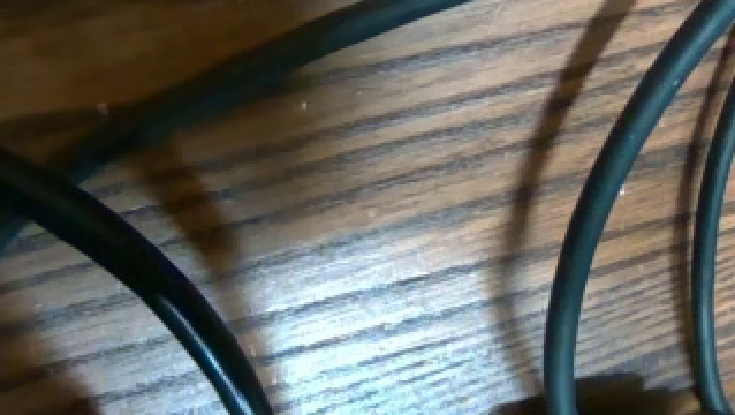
Q1. What's the 3D distance the spot at pixel (482, 160) to the spot at pixel (524, 95)? No need to be exact.
A1. 0.01m.

Q2. Any idea how far the spot at pixel (256, 349) is from the spot at pixel (148, 86)? No need to be exact.
A2. 0.04m.

Q3. What's the straight distance from the spot at pixel (26, 164) over to the spot at pixel (390, 229)? No need to be exact.
A3. 0.04m.

Q4. i need the depth for the spot at pixel (524, 95)
No need to be exact.
A4. 0.10m.

